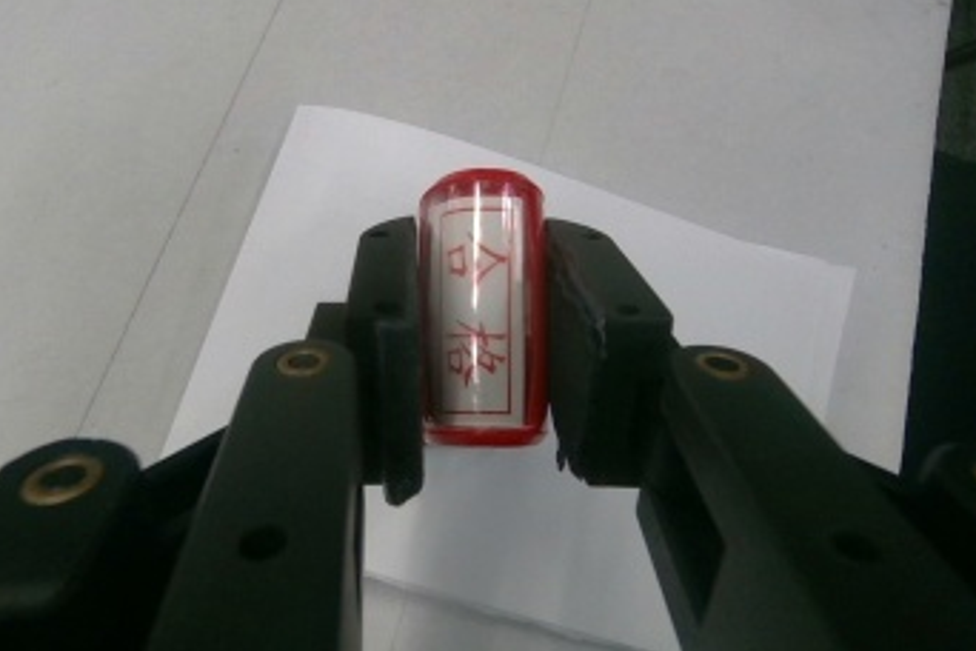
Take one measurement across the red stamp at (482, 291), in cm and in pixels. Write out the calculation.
Real span: about 4.6 cm
Endpoints: (478, 169), (487, 443)
Apparent span = sqrt((487 - 478)^2 + (443 - 169)^2) = 274 px
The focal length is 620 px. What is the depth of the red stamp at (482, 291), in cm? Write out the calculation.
Distance from the camera = focal length * real span / apparent span = 620 * 4.6 / 274 = 10.4 cm
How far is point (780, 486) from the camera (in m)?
0.06
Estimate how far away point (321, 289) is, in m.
0.15
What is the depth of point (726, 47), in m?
0.19
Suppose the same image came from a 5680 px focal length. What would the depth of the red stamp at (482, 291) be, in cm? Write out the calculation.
Distance from the camera = focal length * real span / apparent span = 5680 * 4.6 / 274 = 95.4 cm
